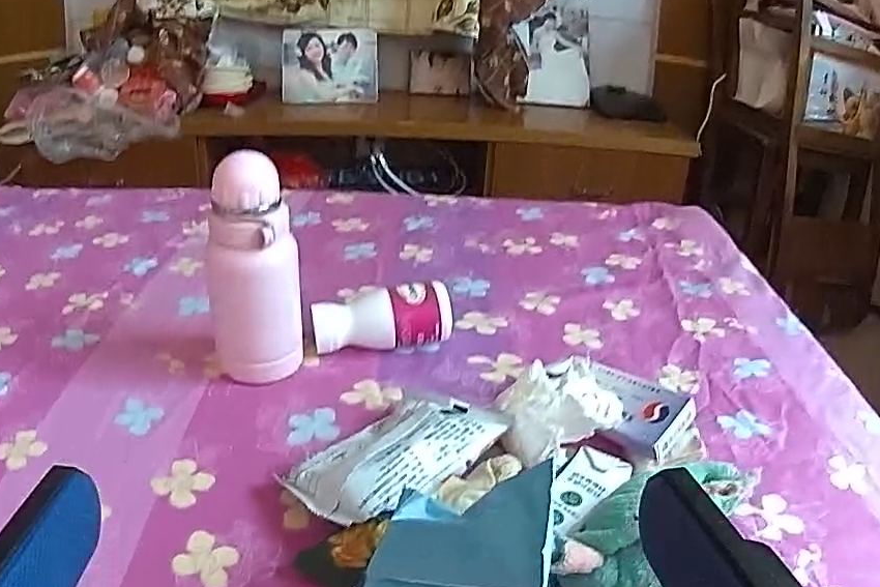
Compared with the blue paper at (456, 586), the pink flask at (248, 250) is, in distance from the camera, farther.
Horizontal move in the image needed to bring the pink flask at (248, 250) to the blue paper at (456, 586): right.
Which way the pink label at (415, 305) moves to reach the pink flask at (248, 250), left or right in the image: left.
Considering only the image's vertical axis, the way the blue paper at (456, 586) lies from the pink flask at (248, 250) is down.
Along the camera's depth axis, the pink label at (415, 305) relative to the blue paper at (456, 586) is farther.
